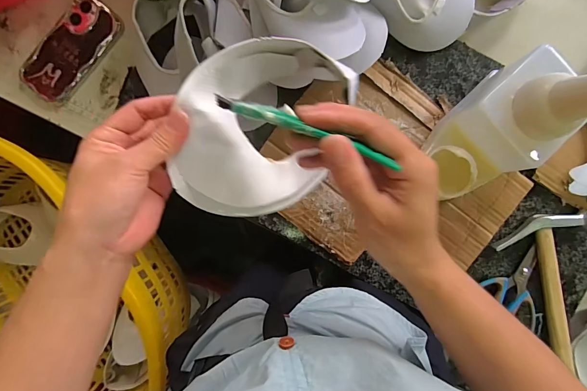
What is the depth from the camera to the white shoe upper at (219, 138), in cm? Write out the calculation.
Edge pixels: (176, 98), (356, 98)
Real size across the view ≈ 15.7 cm
Apparent size = 356 - 176 = 180 px
Focal length ≈ 350 px
Distance from the camera = focal length × real size / apparent size = 350 × 15.7 / 180 = 30.5 cm
